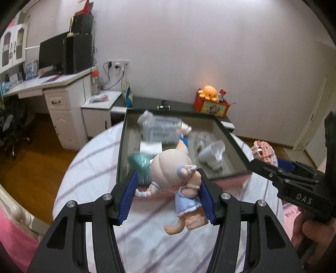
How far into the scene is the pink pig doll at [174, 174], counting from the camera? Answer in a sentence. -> The pink pig doll at [174, 174] is at a depth of 9.7 cm.
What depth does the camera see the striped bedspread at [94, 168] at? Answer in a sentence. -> From the viewpoint of this photo, the striped bedspread at [94, 168] is 24.2 cm away.
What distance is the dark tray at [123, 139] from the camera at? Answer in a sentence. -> The estimated depth of the dark tray at [123, 139] from the camera is 26.6 cm.
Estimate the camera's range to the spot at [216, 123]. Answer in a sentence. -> From the viewpoint of this photo, the spot at [216, 123] is 38.6 cm away.
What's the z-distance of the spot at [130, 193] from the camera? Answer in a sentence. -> The spot at [130, 193] lies at roughly 8.8 cm from the camera.
